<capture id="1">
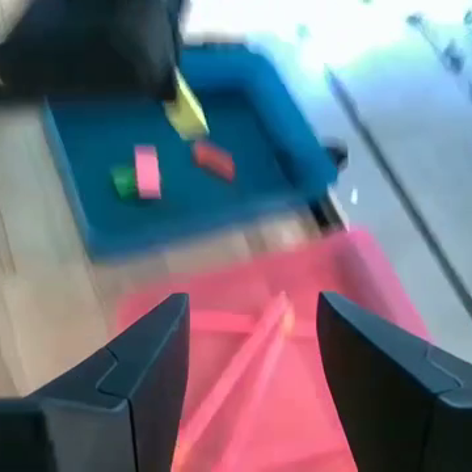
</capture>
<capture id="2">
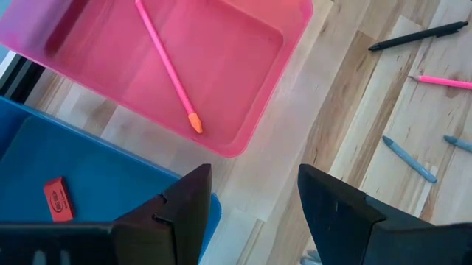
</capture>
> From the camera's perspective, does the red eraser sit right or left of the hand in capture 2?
left
